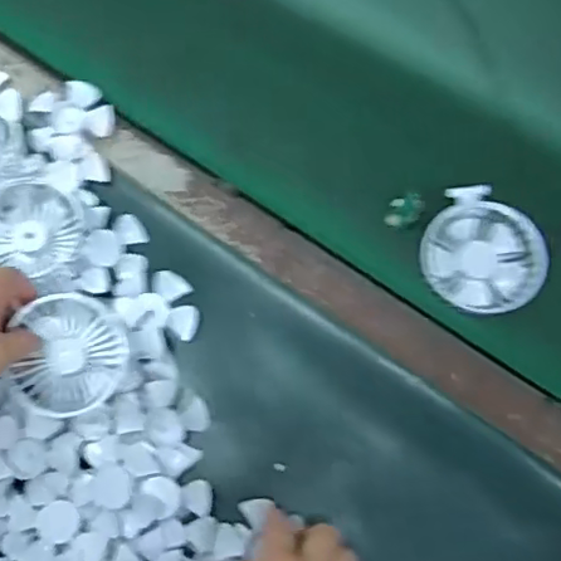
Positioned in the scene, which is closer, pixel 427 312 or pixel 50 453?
pixel 50 453

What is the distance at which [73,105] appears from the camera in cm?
67.3

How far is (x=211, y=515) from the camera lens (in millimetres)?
580

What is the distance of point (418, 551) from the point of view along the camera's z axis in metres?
0.59

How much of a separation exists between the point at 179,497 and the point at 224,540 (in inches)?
1.85

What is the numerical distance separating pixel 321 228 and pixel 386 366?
13.8cm

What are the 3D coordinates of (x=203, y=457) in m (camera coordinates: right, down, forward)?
(-0.062, 0.142, 0.597)

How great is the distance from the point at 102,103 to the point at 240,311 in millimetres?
235

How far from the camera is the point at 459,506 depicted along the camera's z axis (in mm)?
593

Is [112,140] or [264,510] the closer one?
[264,510]

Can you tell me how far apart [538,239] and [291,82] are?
0.868 feet

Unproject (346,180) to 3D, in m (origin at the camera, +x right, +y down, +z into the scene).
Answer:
(0.059, -0.090, 0.677)

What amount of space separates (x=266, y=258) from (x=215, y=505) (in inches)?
8.28

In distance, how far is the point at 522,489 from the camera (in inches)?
23.13

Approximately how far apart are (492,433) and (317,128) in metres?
0.31

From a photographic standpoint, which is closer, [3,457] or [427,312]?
[3,457]

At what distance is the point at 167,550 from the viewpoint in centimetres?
56.1

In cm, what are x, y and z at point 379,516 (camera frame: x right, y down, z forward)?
(7.6, 18.3, 58.9)

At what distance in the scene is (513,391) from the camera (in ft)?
2.07

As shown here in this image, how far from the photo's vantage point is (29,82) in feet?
2.27

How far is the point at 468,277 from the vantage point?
2.078ft
